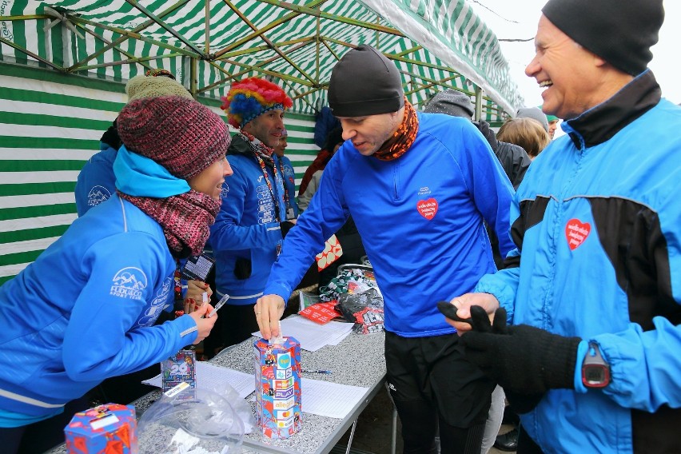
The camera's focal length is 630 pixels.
(1) I'd like to know the width of the small donation can @ (x=278, y=388).
Solution: 0.3 ft.
(2) Does a 0.058 ft opening suffice to grasp the wristwatch across its width?
A: No
B: Yes
Solution: A
(3) how big is the small donation can @ (x=278, y=388) lengthwise
A: 0.1 ft
B: 0.3 ft
C: 0.2 ft
D: 0.7 ft
Solution: D
(4) Let me know the depth of the wristwatch.
A: 5.5 ft
B: 3.1 ft
Solution: B
